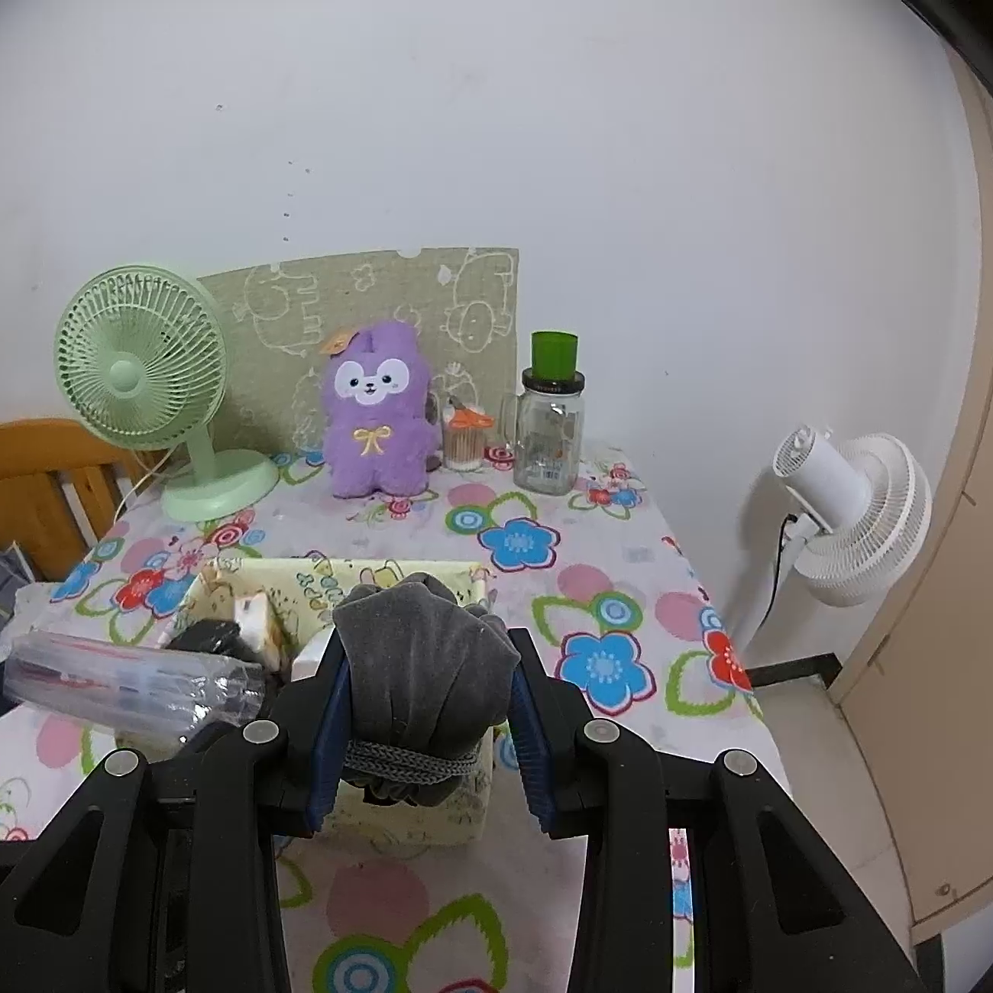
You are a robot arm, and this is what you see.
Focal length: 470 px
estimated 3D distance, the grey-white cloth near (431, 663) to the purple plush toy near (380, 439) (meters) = 0.455
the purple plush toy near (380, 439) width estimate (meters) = 0.122
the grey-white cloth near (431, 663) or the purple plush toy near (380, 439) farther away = purple plush toy
